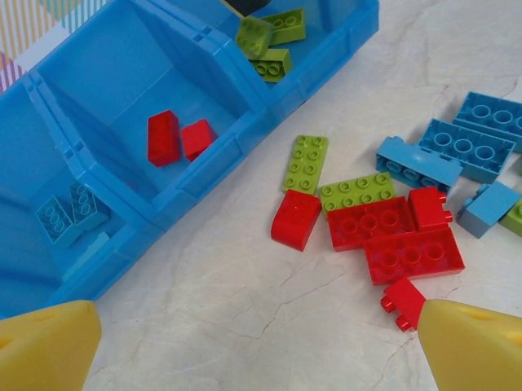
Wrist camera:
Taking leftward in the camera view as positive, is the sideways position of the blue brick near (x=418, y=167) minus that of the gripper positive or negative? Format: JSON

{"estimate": "negative"}

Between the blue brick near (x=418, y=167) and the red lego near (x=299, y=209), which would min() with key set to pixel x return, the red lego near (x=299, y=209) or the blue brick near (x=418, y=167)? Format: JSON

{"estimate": "the red lego"}

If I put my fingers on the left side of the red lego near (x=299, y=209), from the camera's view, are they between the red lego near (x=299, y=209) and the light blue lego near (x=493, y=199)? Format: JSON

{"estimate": "no"}

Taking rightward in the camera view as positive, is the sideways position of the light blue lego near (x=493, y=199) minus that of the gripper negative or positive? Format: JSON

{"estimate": "positive"}

